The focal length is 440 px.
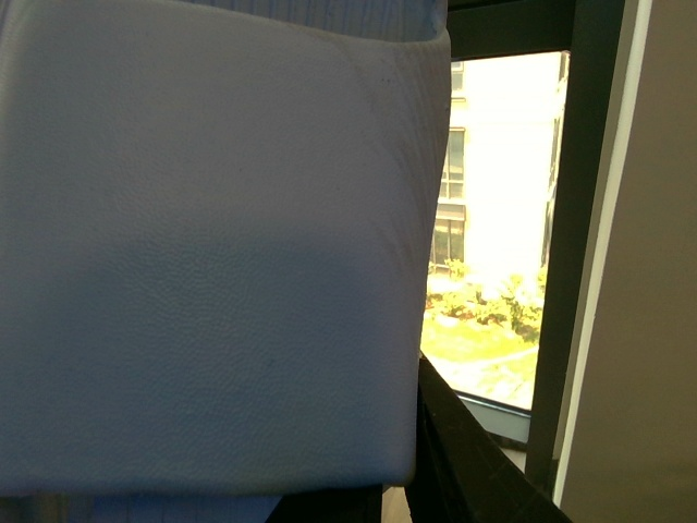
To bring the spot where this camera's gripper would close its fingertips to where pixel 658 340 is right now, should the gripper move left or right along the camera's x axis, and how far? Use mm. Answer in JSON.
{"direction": "right", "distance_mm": 344}

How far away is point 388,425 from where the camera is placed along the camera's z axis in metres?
0.068

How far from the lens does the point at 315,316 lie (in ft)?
0.221

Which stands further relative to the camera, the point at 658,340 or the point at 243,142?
the point at 658,340

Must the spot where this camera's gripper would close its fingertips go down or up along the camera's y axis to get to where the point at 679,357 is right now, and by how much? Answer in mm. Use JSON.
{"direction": "down", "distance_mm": 80}

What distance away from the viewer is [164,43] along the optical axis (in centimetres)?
6.6

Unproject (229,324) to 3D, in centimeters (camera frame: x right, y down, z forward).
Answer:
(-1.7, 0.8, 6.5)

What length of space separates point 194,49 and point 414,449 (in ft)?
0.235

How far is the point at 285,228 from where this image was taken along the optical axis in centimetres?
6.6

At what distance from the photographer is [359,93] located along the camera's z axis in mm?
72

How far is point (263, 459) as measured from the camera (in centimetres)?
6.5

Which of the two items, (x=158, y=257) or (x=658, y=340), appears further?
(x=658, y=340)

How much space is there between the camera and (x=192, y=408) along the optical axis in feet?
0.209

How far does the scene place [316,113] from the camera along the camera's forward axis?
0.070 m

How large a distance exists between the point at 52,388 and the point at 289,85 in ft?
0.193

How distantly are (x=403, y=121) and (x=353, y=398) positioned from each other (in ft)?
0.156

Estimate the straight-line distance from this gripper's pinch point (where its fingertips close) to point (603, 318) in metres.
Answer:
0.509

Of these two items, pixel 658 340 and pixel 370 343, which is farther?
pixel 658 340

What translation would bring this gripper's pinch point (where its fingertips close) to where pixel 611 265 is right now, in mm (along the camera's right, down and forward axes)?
(288, -24, 383)

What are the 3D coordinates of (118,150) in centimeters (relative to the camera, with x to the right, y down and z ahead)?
(-3.5, -1.8, 6.5)

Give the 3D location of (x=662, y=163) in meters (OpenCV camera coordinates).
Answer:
(0.308, -0.101, 0.421)

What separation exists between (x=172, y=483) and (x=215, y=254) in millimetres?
34

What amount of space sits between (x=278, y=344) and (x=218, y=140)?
3.3 cm

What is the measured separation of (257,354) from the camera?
0.213 ft
